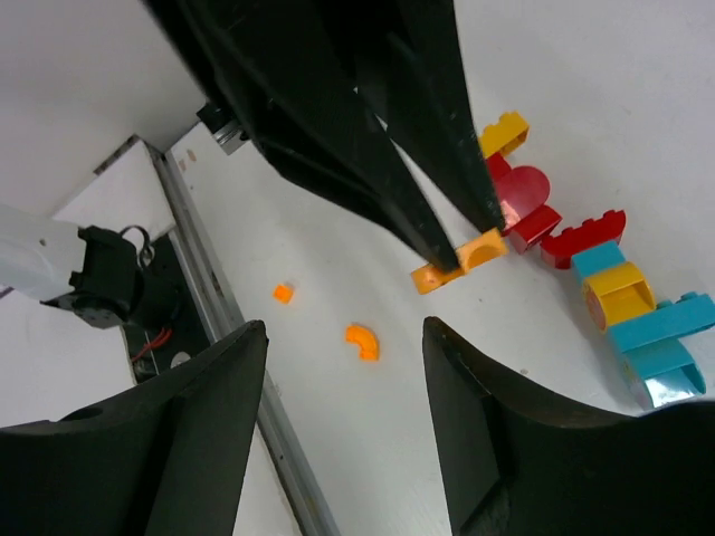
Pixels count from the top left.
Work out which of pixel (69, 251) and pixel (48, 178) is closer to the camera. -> pixel (69, 251)
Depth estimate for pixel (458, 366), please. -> 99 millimeters
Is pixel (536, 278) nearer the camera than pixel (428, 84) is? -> no
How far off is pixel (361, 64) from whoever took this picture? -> 129 millimeters
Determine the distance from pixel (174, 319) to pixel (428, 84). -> 475 millimeters
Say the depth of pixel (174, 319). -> 519 millimeters
